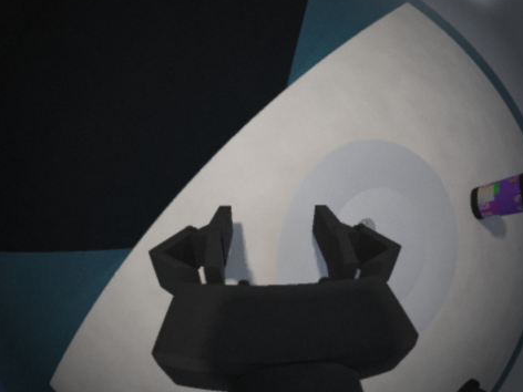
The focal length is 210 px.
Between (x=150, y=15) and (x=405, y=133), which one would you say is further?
(x=150, y=15)

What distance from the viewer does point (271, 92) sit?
3.326 ft

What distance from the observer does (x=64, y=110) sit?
249 mm

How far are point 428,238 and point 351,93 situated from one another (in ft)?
0.644

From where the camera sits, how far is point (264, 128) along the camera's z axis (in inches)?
8.19

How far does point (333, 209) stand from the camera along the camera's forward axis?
190 millimetres

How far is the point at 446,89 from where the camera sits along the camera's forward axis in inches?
9.76

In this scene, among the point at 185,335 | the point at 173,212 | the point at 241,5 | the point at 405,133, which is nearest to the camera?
the point at 185,335

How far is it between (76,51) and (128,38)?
101 mm

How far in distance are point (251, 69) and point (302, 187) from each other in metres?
0.696

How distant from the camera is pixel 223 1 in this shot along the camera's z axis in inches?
13.66

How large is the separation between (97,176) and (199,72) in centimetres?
39.1

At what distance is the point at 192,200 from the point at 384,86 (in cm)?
28.1

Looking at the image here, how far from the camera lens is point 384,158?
0.194 m

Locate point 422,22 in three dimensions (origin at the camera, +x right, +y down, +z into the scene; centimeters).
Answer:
(40.8, -44.2, 29.8)

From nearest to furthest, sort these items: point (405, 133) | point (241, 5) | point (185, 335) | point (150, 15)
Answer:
point (185, 335), point (405, 133), point (150, 15), point (241, 5)

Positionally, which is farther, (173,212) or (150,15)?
(150,15)

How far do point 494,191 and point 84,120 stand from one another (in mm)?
703

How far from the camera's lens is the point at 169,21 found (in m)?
0.301

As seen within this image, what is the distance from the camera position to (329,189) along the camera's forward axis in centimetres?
18.7

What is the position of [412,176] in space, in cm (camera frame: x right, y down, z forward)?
(16.8, -2.2, 19.5)

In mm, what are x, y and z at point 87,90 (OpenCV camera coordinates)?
(-324, -197, 269)
